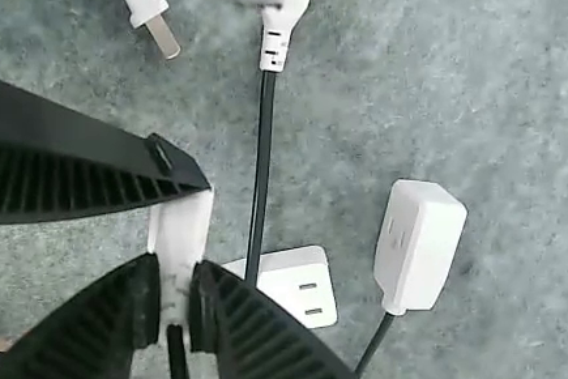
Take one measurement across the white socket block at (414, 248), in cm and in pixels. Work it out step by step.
True size ≈ 3.2 cm
Opposite edges: (377, 240), (452, 258)
Apparent size = √((452 - 377)² + (258 - 240)²) = 77 px
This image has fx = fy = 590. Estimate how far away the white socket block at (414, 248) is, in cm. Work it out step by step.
Depth = focal length × true size / apparent size = 590 × 3.2 / 77 = 24.5 cm
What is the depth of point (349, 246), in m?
0.260
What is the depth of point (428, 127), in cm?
24.8
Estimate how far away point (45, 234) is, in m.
0.243
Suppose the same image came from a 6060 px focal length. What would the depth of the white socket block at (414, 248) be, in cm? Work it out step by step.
Depth = focal length × true size / apparent size = 6060 × 3.2 / 77 = 251.8 cm
